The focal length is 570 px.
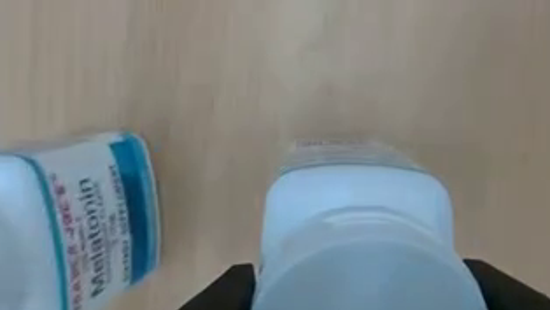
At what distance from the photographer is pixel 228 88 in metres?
0.18

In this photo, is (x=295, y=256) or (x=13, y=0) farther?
(x=13, y=0)

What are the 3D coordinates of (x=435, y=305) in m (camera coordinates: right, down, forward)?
(0.023, 0.022, 0.079)

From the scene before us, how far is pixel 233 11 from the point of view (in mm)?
178

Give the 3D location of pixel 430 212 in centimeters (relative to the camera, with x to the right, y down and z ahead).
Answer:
(2.7, 1.0, 9.7)

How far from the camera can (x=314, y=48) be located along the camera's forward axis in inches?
6.79

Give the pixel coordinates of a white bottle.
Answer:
(358,309)

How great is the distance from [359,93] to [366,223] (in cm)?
9.2

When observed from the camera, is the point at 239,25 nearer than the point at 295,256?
No

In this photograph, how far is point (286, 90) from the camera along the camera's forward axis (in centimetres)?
17.7

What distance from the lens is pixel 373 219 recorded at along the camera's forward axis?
0.09 meters

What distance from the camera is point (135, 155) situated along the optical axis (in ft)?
0.58

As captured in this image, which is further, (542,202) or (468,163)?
(542,202)

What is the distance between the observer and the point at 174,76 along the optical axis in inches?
7.33

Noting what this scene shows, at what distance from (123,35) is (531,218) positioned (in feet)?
0.75

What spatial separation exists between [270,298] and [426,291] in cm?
2.2

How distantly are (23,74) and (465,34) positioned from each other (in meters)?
0.14

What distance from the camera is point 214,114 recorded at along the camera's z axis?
0.605 feet
